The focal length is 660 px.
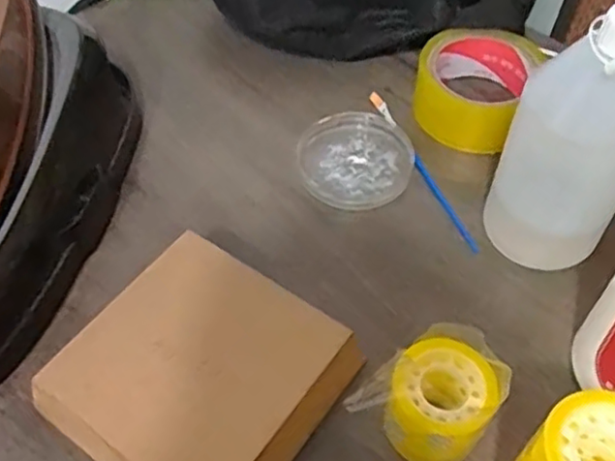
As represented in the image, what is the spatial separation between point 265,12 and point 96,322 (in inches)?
12.07

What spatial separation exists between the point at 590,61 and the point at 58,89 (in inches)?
12.50

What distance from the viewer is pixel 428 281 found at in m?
0.440

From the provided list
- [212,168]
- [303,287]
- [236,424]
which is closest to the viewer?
[236,424]

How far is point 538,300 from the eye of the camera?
0.424m

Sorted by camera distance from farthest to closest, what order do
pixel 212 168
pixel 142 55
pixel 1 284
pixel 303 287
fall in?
pixel 142 55 → pixel 212 168 → pixel 303 287 → pixel 1 284

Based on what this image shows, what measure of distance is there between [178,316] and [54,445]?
0.331ft

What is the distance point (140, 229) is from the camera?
0.464 m

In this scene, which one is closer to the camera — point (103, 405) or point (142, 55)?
point (103, 405)

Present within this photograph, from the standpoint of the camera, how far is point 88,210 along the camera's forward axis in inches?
17.23

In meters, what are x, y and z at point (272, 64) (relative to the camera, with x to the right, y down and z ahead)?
(-0.030, -0.141, 0.557)

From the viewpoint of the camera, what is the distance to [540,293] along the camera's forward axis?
42.7 cm

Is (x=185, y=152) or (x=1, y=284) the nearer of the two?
(x=1, y=284)

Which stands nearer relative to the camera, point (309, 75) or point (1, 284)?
point (1, 284)

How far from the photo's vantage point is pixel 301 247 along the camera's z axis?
45.1 centimetres

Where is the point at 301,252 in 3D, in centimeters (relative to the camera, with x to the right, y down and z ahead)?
(-0.4, 1.5, 45.0)

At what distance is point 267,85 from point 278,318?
0.253m

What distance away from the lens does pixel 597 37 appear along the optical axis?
33.3cm

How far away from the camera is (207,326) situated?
0.368 m

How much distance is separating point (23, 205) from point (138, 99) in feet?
0.532

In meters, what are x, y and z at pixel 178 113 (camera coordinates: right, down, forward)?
(-0.105, -0.095, 0.536)

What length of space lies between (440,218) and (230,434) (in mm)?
213

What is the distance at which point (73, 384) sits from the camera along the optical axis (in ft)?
1.154
